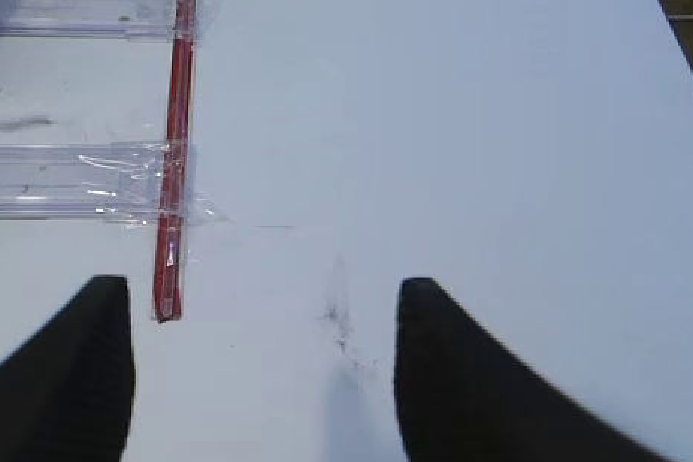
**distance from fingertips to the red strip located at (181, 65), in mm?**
271 mm

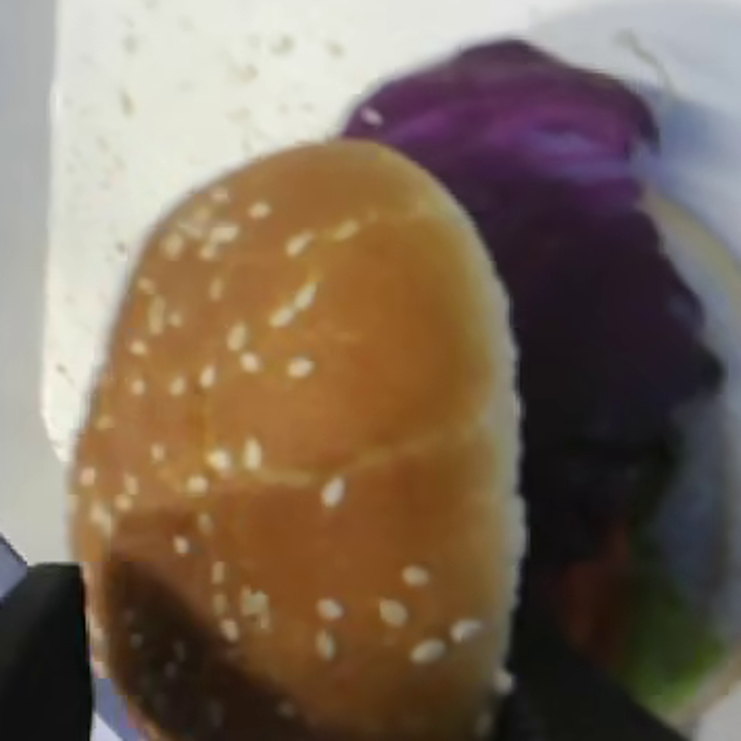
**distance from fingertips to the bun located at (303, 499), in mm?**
37 mm

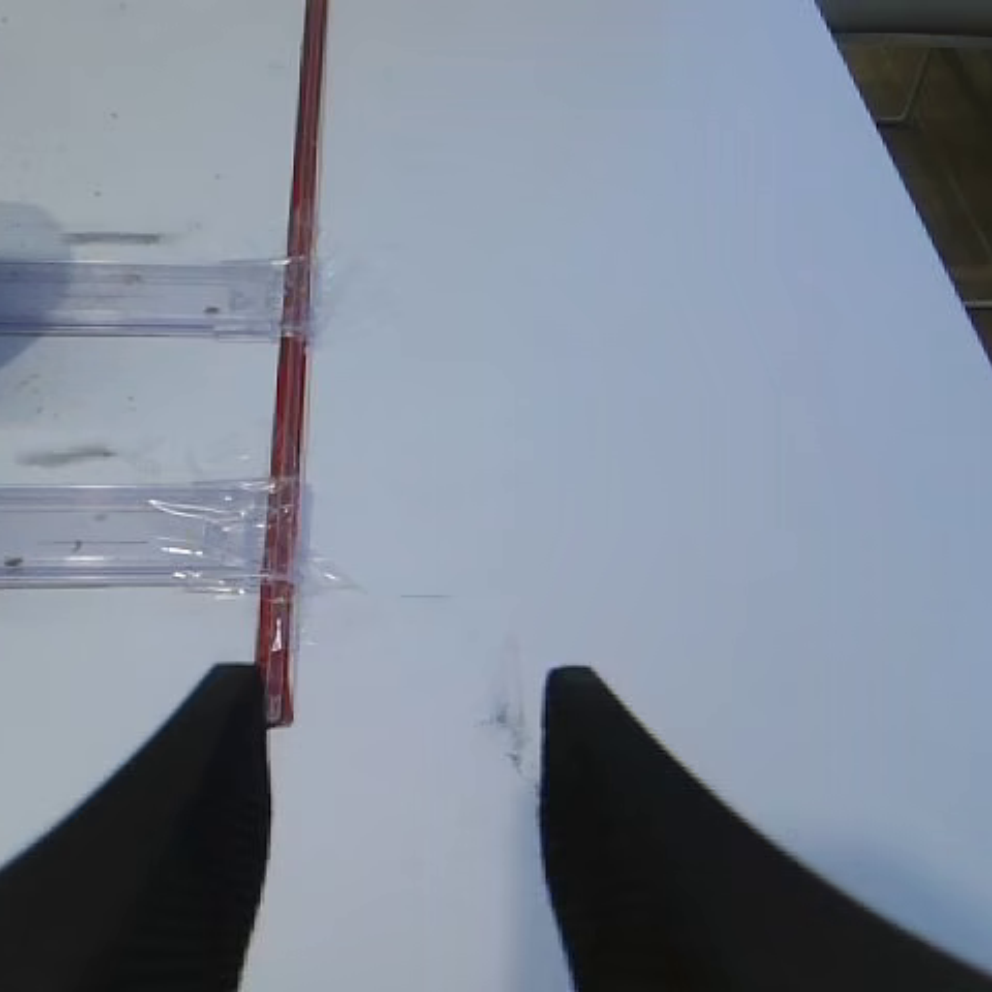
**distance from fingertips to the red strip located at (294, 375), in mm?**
270 mm

